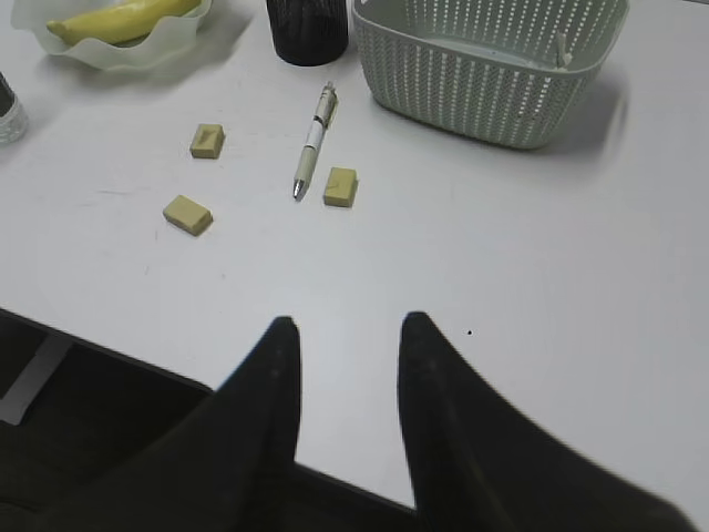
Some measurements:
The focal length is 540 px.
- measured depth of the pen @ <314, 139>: 46.5cm
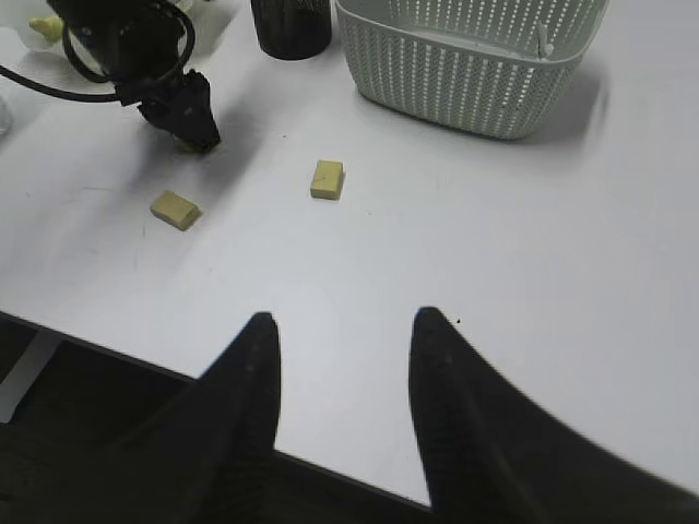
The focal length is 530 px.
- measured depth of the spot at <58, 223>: 41.9cm
